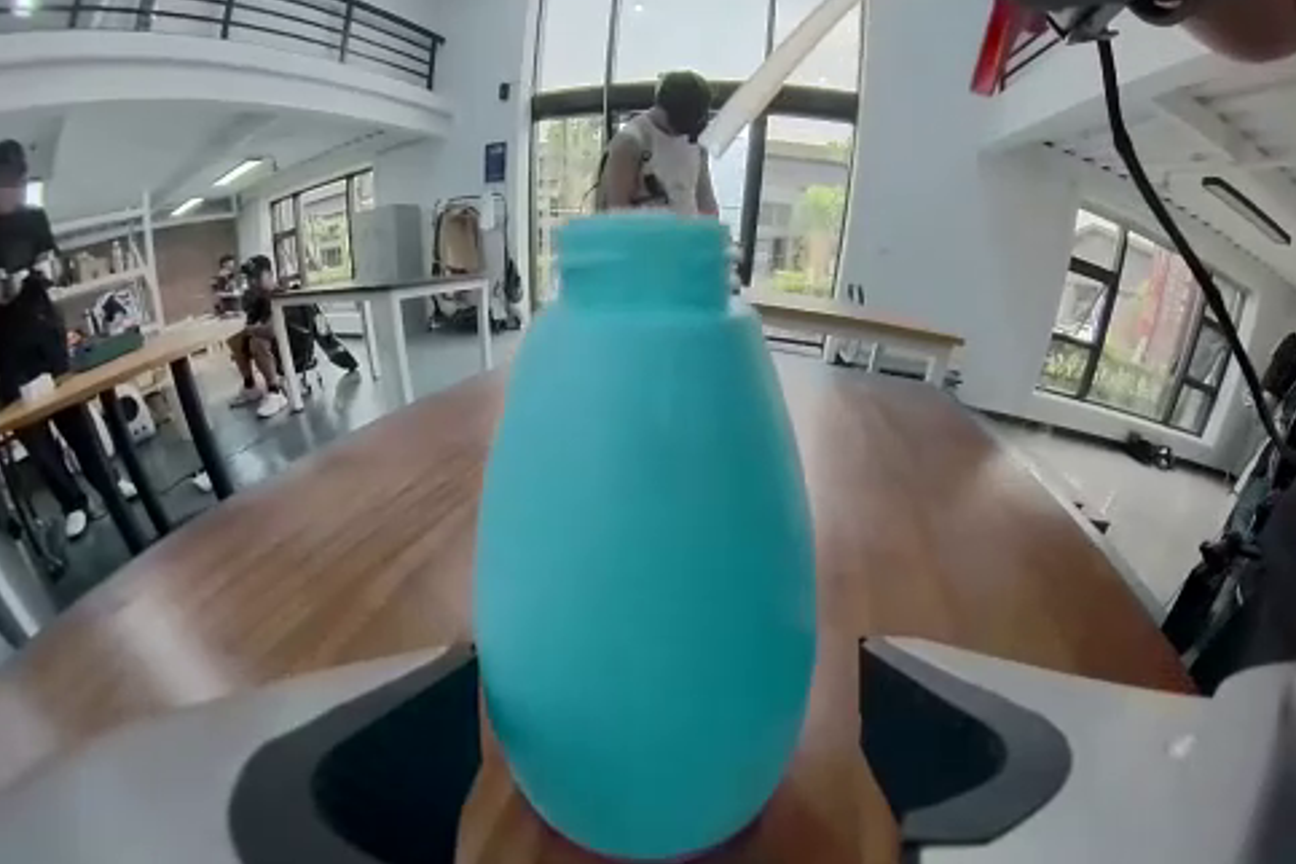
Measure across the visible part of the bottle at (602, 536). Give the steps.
True size ≈ 7.1 cm
Edge pixels: (478, 536), (811, 536)
Size in pixels = 811 - 478 = 333 px
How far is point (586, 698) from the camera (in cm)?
7.2
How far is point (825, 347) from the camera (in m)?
3.855
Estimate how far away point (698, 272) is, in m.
0.069
